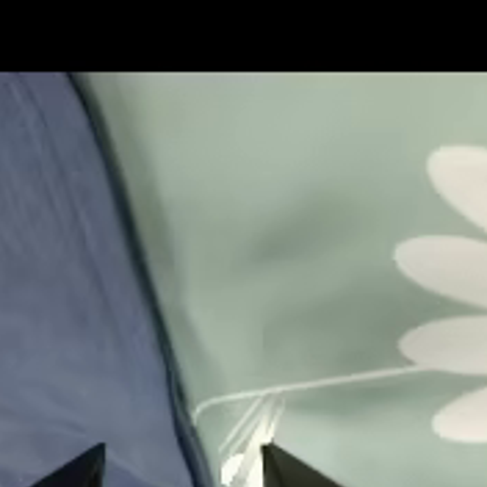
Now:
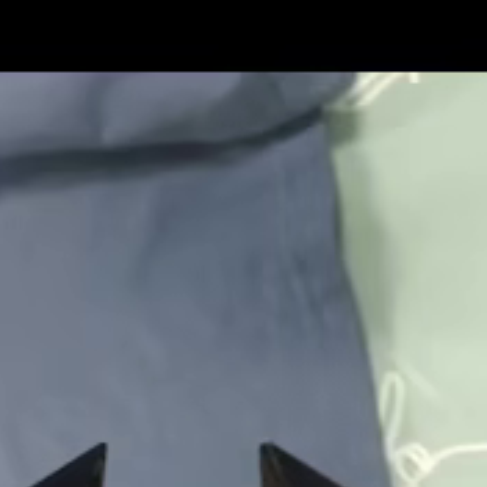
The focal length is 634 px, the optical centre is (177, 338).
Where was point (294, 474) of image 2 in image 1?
on the gripper
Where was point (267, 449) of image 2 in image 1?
on the gripper
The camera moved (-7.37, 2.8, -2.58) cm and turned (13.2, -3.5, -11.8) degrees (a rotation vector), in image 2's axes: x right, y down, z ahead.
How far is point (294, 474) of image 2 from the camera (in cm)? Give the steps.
In image 1: it moves with the camera, so can't triangulate
Estimated depth ≈ 16.7 cm
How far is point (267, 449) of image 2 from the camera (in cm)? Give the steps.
In image 1: it moves with the camera, so can't triangulate
Estimated depth ≈ 19.0 cm
